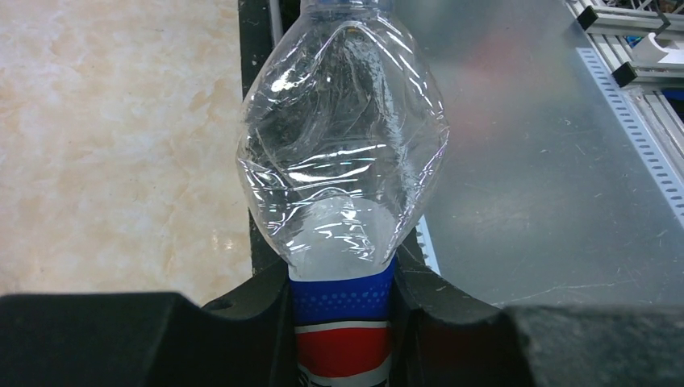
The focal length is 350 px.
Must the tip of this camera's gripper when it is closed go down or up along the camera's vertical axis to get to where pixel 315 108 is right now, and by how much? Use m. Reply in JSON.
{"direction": "up", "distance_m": 0.041}

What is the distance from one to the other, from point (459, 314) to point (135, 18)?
0.460m

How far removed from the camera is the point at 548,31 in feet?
1.815

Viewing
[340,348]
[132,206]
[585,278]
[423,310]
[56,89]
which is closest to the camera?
[423,310]

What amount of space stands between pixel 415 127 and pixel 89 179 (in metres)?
0.310

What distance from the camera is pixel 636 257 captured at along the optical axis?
0.387m

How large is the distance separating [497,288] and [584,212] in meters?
0.163

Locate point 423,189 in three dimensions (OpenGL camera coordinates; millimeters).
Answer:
(21, 1, -96)

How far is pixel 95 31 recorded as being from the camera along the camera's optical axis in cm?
36.1

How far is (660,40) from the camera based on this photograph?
1.934 ft

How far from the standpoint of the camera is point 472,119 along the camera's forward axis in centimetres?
42.6

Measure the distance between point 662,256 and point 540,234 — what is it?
162mm

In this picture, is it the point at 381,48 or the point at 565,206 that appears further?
the point at 565,206

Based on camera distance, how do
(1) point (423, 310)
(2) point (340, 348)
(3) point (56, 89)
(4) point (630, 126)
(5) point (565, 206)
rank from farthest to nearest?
(4) point (630, 126)
(5) point (565, 206)
(3) point (56, 89)
(2) point (340, 348)
(1) point (423, 310)

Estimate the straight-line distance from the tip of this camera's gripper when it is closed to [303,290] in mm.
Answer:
63

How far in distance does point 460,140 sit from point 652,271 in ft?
0.839

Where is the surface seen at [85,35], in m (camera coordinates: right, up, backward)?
(-0.271, 0.163, -0.356)

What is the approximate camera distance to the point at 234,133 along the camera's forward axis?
1.137 feet

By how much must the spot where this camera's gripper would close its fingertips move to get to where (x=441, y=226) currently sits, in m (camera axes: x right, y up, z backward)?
(0.094, -0.014, -0.198)

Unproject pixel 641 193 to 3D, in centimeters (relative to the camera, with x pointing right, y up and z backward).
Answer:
(37.1, 0.0, -43.5)

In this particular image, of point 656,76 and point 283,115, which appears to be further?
point 656,76

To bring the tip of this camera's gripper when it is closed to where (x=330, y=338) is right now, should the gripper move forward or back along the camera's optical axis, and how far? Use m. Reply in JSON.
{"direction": "back", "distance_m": 0.060}

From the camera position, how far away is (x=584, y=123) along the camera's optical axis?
47.1 centimetres

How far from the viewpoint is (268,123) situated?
9.1 cm

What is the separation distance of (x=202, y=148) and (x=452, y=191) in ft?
0.837

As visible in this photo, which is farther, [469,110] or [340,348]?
[469,110]

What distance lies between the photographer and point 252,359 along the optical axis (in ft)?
0.177
